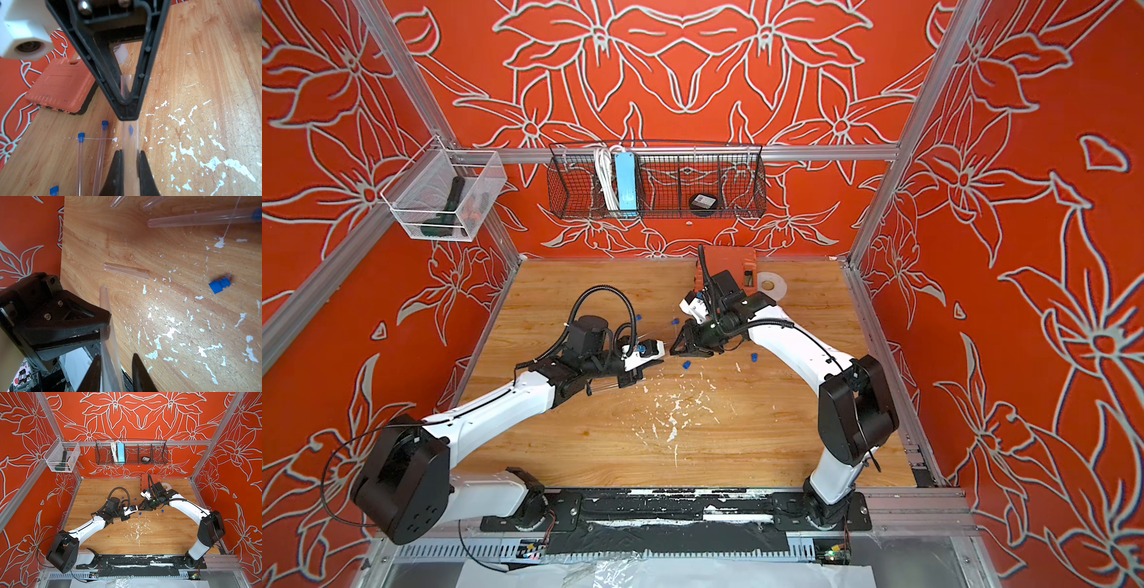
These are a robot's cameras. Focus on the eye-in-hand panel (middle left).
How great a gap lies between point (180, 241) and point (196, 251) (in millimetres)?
30

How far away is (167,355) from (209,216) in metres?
0.233

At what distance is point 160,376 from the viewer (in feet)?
0.893

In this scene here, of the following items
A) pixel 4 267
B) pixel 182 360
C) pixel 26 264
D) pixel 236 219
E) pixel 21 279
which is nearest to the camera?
pixel 21 279

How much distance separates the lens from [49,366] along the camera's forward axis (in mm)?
137

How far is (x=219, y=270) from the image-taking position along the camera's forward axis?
0.610 ft

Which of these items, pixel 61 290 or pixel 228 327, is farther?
pixel 228 327

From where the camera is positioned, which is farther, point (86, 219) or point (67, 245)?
point (67, 245)

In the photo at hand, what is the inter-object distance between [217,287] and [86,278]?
373 mm

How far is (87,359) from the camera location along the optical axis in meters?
0.493

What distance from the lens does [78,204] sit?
0.394 meters

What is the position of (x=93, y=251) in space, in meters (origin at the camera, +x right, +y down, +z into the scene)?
(-0.124, -0.128, 0.373)

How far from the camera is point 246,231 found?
0.165 meters

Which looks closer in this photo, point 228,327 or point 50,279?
point 50,279

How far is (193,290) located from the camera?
0.210 m

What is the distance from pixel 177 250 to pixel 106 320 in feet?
0.561

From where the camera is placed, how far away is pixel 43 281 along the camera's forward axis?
0.127 meters

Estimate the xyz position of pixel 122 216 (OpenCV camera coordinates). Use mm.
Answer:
(-22, -171, 282)

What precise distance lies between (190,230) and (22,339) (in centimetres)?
26.3

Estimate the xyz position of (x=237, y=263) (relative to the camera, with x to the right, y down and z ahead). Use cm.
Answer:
(13.7, -3.8, 17.4)

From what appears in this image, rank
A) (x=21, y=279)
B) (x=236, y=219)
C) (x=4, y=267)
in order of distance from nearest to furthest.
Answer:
(x=21, y=279)
(x=236, y=219)
(x=4, y=267)

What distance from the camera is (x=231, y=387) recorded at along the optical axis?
0.196 metres

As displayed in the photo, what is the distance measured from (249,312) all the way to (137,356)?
0.162 m
